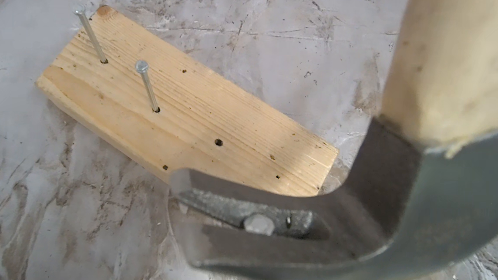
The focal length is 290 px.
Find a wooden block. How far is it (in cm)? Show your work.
Position in the image: (217, 132)
Edge pixels: (154, 174), (216, 73)
Span in the image = sqrt((216 - 154)^2 + (174 - 73)^2) = 119 px
Actual span ≈ 7.8 cm
Distance from the camera = focal length * actual span / span in the image = 290 * 7.8 / 119 = 19.0 cm
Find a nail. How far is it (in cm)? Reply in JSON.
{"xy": [80, 12], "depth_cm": 20.8}
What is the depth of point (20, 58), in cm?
24.8
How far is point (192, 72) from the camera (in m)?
0.206
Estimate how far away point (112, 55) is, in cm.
20.8
